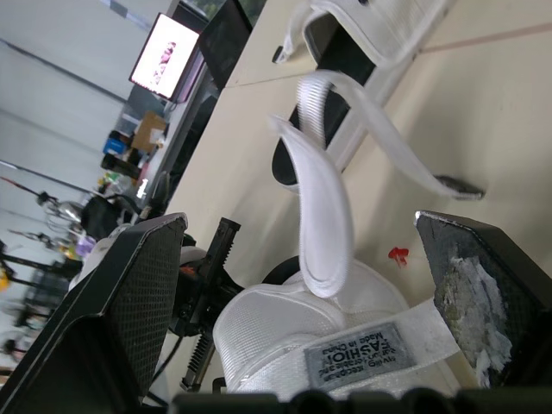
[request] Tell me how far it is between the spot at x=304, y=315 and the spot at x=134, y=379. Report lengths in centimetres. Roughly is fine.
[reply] 10 centimeters
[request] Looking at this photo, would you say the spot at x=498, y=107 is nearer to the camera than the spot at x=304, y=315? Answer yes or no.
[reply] no
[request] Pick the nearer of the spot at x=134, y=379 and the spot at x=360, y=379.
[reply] the spot at x=134, y=379
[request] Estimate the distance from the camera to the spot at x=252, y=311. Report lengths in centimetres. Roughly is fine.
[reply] 17 centimeters
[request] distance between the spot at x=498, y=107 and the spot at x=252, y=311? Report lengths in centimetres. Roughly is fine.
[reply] 17 centimeters
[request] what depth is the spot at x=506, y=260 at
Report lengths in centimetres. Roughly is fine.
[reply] 6 centimeters
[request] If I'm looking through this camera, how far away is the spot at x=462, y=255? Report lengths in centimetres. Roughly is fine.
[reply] 8 centimeters
